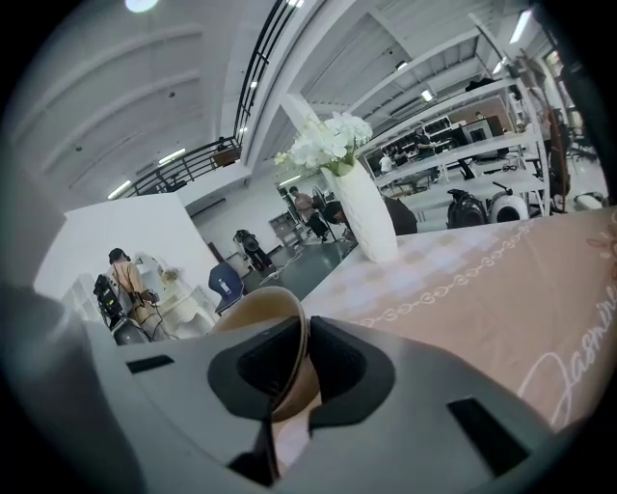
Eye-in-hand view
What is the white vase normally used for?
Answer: Holding flowers
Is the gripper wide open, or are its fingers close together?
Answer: The gripper's fingers are close together, nearly closed.
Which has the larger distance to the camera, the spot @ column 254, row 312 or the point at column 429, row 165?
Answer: From the camera's viewpoint, the farther of the spot @ column 254, row 312 and the point at column 429, row 165 is the point at column 429, row 165.
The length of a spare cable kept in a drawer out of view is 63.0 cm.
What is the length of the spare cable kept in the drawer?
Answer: 63.0 cm
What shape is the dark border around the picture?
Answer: Rounded, like a fisheye view
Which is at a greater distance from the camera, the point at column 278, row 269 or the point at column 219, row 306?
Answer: In this photo, of the point at column 278, row 269 and the point at column 219, row 306, the more distant one is the point at column 278, row 269.
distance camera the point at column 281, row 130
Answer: Seen from the camera, the point at column 281, row 130 lies at a depth of 2.73 metres.
